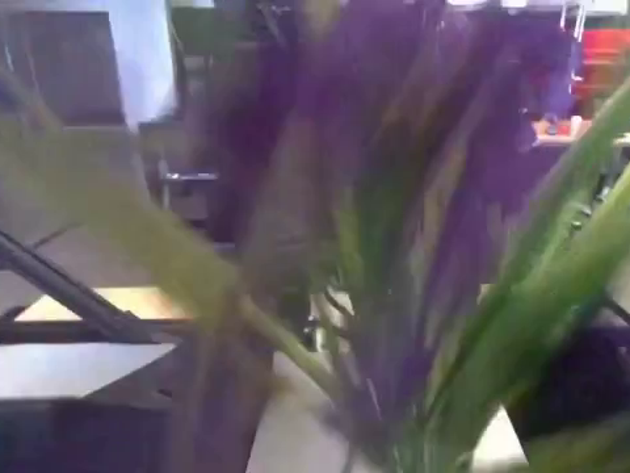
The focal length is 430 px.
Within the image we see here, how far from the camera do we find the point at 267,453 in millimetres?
355

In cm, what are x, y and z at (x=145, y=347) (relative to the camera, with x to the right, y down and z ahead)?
(-17.5, 11.5, 44.9)

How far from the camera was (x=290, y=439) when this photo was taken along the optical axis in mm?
366

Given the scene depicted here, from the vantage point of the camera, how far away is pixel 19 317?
535mm

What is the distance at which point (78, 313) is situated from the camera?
43.5cm

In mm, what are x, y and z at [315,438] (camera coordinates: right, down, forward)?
(1, 174, 366)

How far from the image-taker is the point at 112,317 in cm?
44.1

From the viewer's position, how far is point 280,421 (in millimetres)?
387

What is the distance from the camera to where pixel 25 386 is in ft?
1.405

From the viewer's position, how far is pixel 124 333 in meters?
0.445

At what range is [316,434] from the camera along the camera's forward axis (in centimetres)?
37.1
